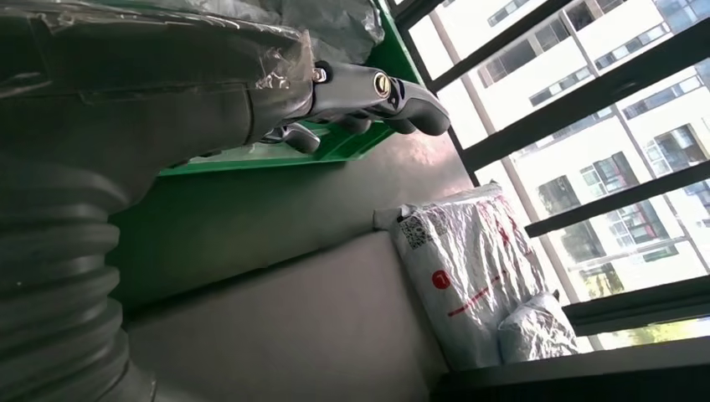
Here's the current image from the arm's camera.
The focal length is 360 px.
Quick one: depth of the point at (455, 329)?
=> Close to 14.8 in.
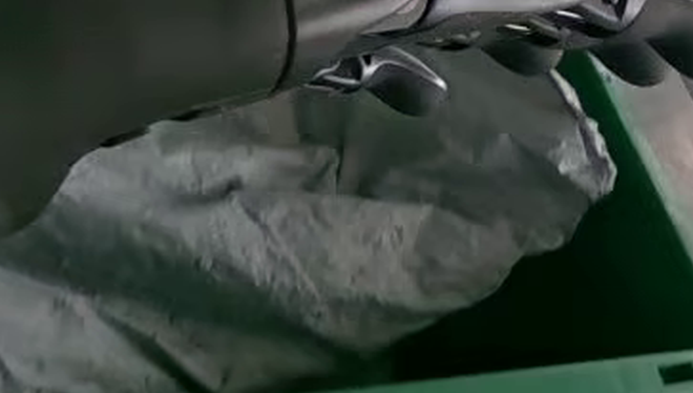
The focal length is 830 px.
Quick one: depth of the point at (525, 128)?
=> Close to 12.4 in.
